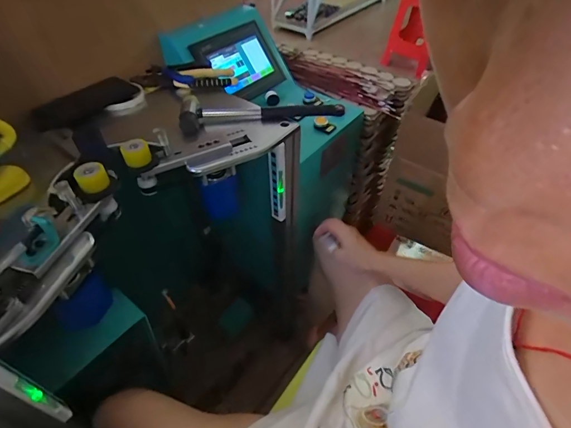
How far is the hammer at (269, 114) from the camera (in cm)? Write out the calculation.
Edge pixels: (179, 114), (345, 113)
Actual span across the line of sight ≈ 29.3 cm
Span in the image = √((345 − 179)² + (114 − 113)²) = 166 px
Focal length ≈ 350 px
Distance from the camera = focal length × actual span ÷ span in the image = 350 × 29.3 ÷ 166 = 61.8 cm
